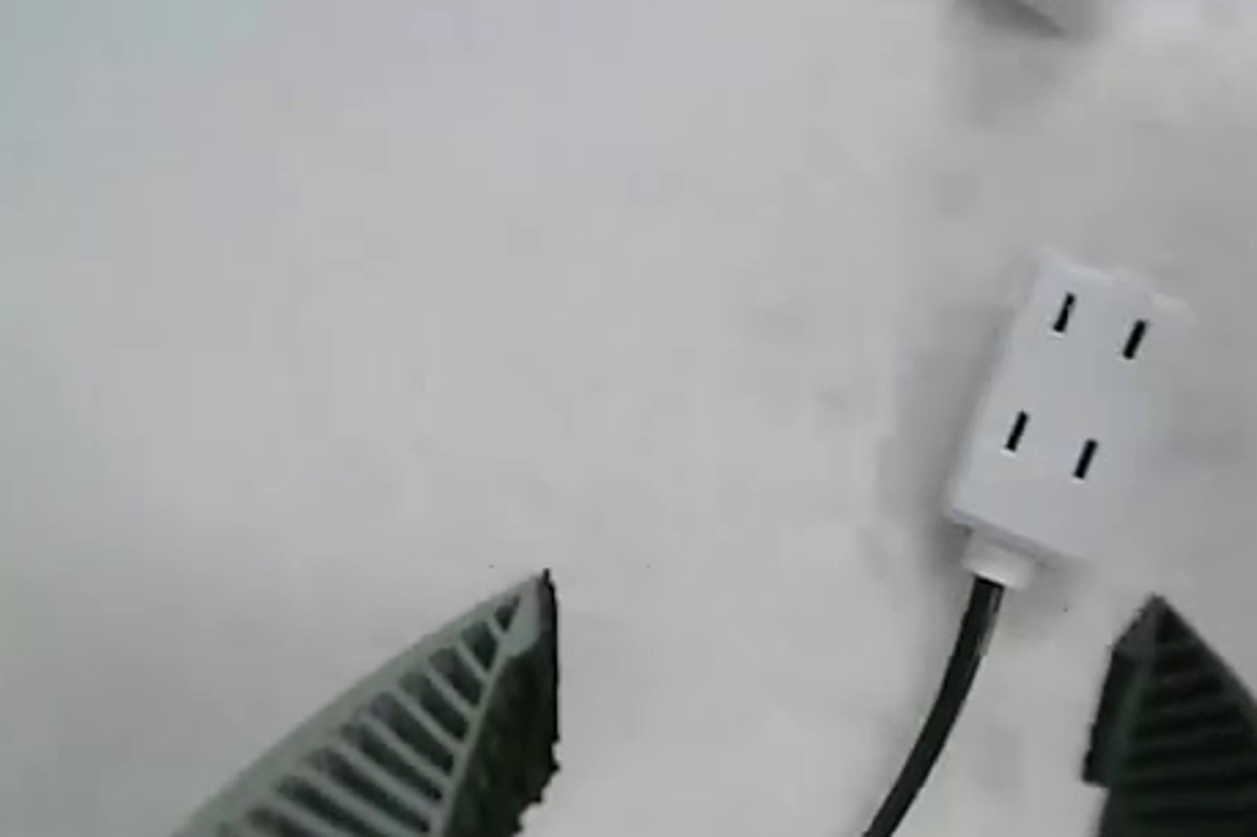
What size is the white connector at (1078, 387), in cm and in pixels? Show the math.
Physical span: about 5.5 cm
Endpoints: (1004, 582), (1122, 275)
Span in the image = sqrt((1122 - 1004)^2 + (582 - 275)^2) = 329 px
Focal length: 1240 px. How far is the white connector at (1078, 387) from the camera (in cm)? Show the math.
Depth = focal length * physical span / span in the image = 1240 * 5.5 / 329 = 20.7 cm
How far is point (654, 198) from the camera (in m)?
0.223
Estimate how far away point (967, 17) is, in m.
0.215
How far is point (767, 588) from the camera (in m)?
0.215
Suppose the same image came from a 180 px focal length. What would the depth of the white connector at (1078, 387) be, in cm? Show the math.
Depth = focal length * physical span / span in the image = 180 * 5.5 / 329 = 3.0 cm
